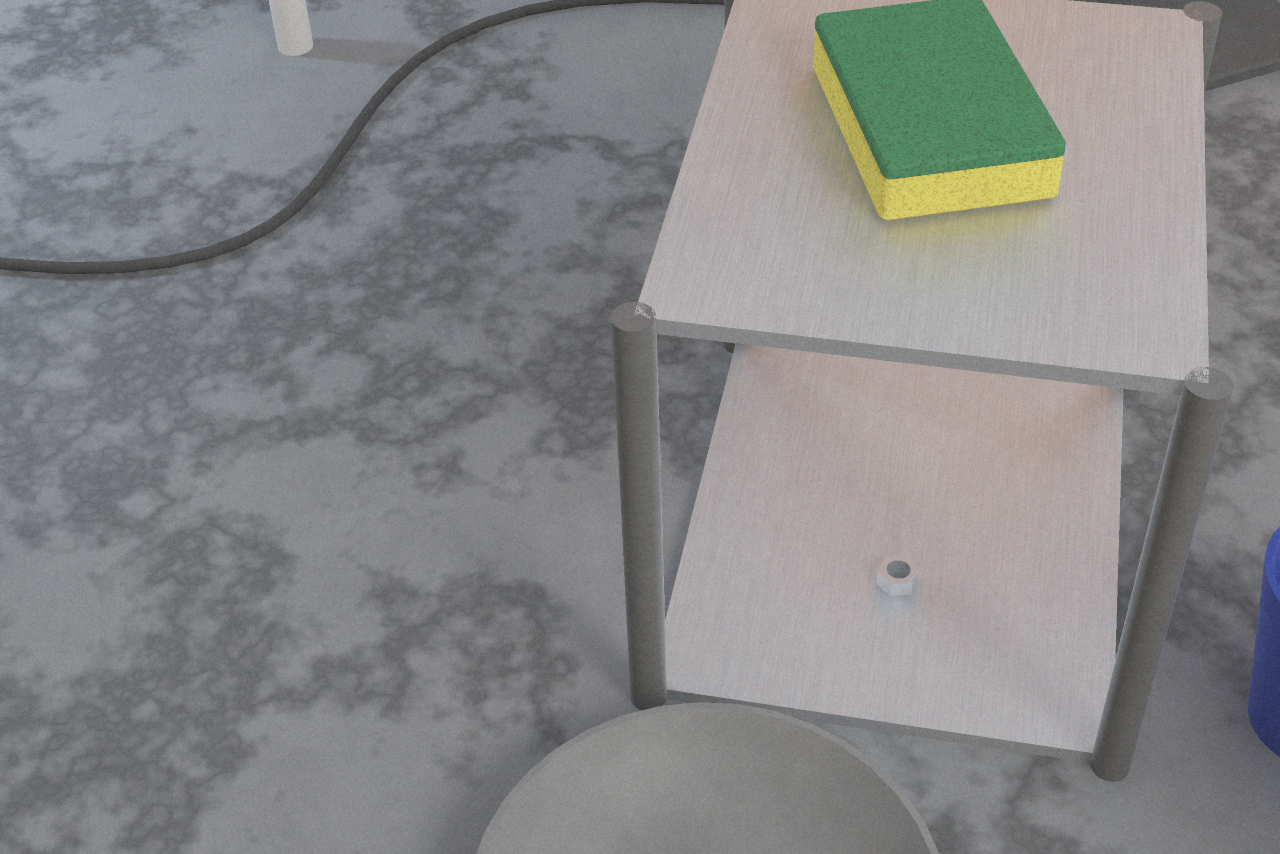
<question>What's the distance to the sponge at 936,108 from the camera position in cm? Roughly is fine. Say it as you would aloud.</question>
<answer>Sixty-seven centimetres</answer>
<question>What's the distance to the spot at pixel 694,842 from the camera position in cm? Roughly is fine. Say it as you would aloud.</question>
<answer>Seventy-two centimetres</answer>
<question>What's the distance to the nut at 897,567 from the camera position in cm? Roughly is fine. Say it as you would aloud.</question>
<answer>Eighty-one centimetres</answer>
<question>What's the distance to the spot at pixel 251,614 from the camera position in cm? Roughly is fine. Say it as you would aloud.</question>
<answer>Eighty-two centimetres</answer>
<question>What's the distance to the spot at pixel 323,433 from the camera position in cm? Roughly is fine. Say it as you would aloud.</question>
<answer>Ninety centimetres</answer>
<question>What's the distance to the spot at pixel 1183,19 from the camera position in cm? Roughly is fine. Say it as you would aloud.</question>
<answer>Seventy-five centimetres</answer>
